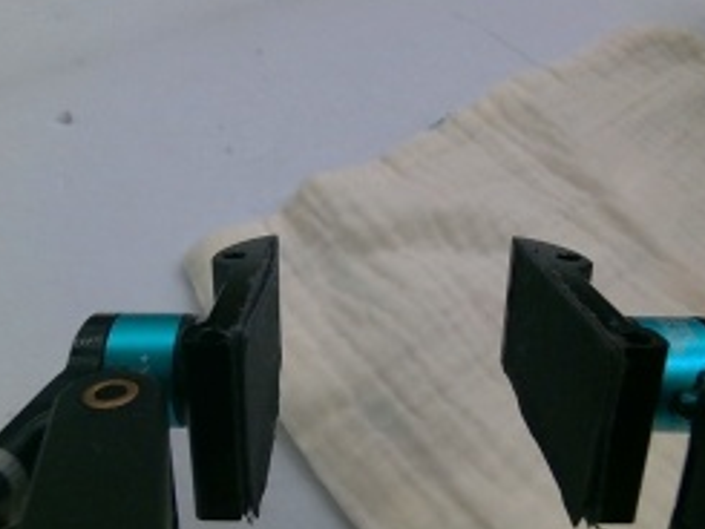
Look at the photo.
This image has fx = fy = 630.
Depth estimate for the spot at <361, 21>, please. Answer in a sentence.
I'd estimate 289mm.

Where along the depth axis is the cloth at pixel <588, 130>, counting from the camera? Answer in a sentence.
It's about 267mm away.

Camera-to-spot at <243, 493> range? Tell me briefly.
Somewhere near 79mm.

For this image, determine the depth of the spot at <617, 44>. Tell me briefly.
315mm or so.

